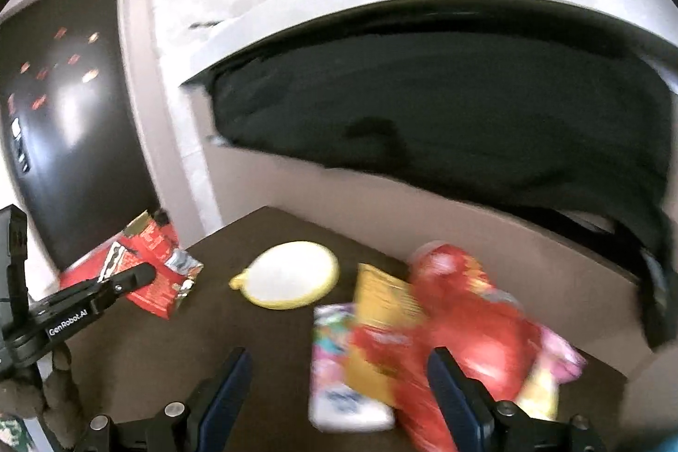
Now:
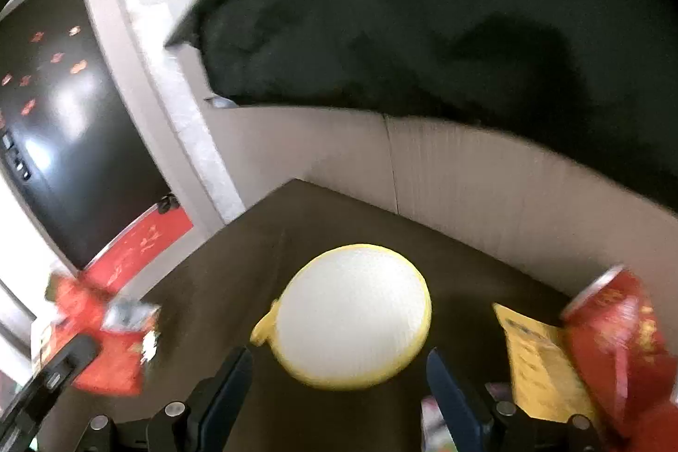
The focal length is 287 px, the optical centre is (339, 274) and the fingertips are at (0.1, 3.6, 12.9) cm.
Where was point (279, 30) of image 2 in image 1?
[270, 104]
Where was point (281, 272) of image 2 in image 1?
[250, 259]
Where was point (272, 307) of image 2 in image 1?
[244, 271]
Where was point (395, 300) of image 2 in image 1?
[317, 267]
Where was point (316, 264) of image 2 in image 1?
[272, 251]
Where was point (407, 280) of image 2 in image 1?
[325, 259]
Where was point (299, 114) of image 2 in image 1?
[274, 159]
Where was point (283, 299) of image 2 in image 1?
[251, 268]
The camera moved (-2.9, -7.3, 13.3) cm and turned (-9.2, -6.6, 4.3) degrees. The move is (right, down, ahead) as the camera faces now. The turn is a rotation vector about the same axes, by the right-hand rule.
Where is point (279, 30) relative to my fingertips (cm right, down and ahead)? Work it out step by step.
In image 1: (270, 104)
Lens distortion: too large to triangulate
Depth ≈ 17.4 cm
Right of the camera ≈ -5.0 cm
Down from the camera ≈ -20.7 cm
Offset = (right, down, depth) − fingertips = (-5.0, -20.7, 17.4) − (0.1, 3.6, 12.9) = (-5.1, -24.3, 4.5) cm
If I closed now, would that point be between the fingertips? no
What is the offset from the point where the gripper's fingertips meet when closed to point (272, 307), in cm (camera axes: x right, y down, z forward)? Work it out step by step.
In image 1: (244, 271)
Lens distortion: small
Without the rotation = (244, 271) rotated by (9.2, 6.6, -4.3) degrees = (277, 231)
Disparity in y = 231 − 307 = -76 px
Pixels from centre = 231 − 274 = -43 px
Depth = (focal length × move down − pixels from centre × move ahead) ÷ disparity = (287 × (-7.3) − (-43) × 13.3) ÷ (-76) = (-2095.1 − (-571.9)) ÷ (-76) = -1523.2 ÷ (-76) = 20.0 cm
Right of the camera = (x − centre x) × depth ÷ focal length = (272 − 339) × 20.0 ÷ 287 = -4.7 cm
Down from the camera = (y − centre y) × depth ÷ focal length = (307 − 274) × 20.0 ÷ 287 = 2.3 cm
Offset = (right, down, depth) − fingertips = (-4.7, 2.3, 20.0) − (0.1, 3.6, 12.9) = (-4.8, -1.3, 7.1) cm
If I closed now, would that point be between the fingertips? no
